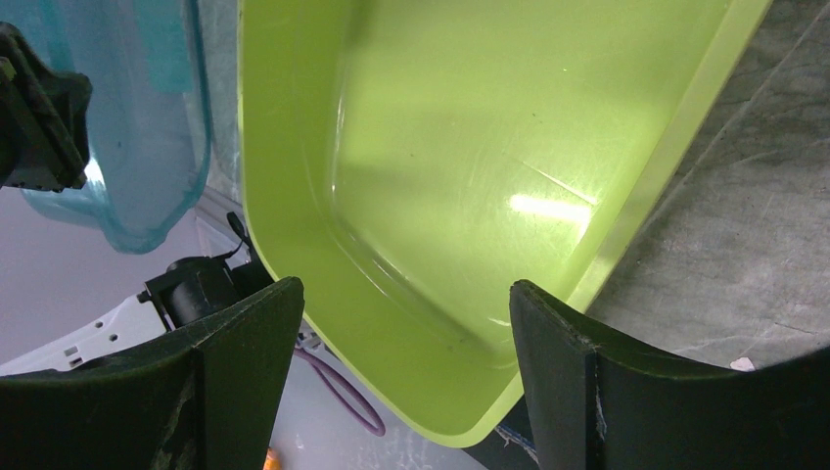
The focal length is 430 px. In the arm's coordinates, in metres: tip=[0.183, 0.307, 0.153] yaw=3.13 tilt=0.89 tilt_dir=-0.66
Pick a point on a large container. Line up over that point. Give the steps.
Large container: at (468, 127)
Going straight down, the gripper lands at: (586, 200)
Error right in the picture ≈ -0.085 m
Error up in the picture ≈ 0.033 m
Picture right, in the arm's axes = (cos(yaw), sin(yaw)) = (cos(3.13), sin(3.13)) = (-1.000, 0.012)
Picture up, in the arm's axes = (-sin(yaw), cos(yaw)) = (-0.012, -1.000)
Move = error right × picture right + error up × picture up = -0.085 × (-1.000, 0.012) + 0.033 × (-0.012, -1.000) = (0.085, -0.034) m
New position = tip + move = (0.183, 0.307) + (0.085, -0.034) = (0.268, 0.273) m
Distance to move = √(0.085² + (-0.034)²) = 0.092 m
Lined up already (within 0.02 m)? 0.092 ≥ 0.02, so no
